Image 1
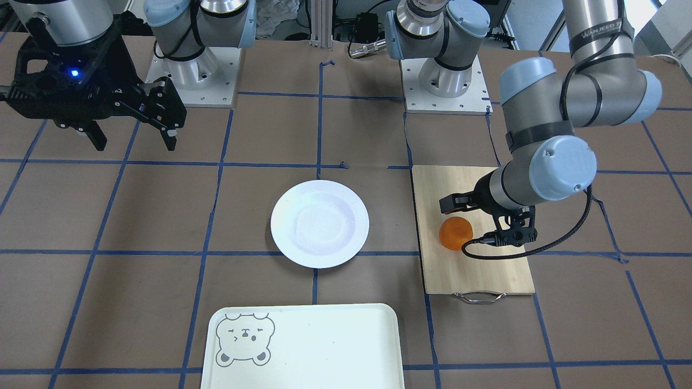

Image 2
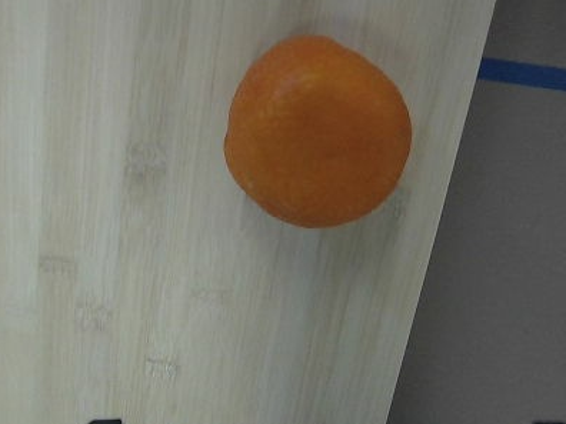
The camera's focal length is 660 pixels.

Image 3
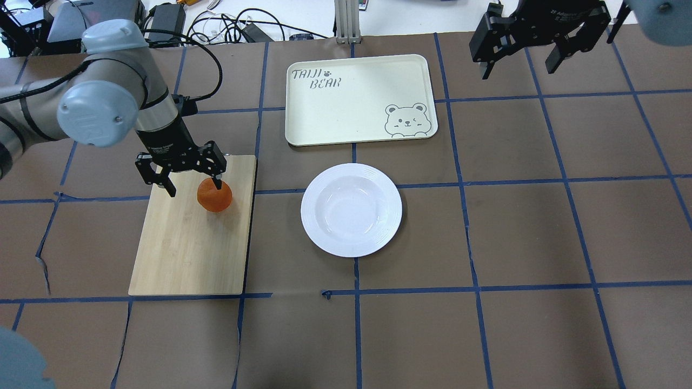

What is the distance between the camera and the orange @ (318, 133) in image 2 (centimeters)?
24cm.
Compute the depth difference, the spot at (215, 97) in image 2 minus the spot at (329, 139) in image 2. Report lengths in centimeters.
6cm.
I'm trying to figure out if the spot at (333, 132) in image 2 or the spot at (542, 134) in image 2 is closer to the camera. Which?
The spot at (333, 132) in image 2.
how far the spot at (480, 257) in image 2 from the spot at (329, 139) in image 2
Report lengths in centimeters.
14cm.
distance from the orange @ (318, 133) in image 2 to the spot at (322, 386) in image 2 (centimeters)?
17cm.
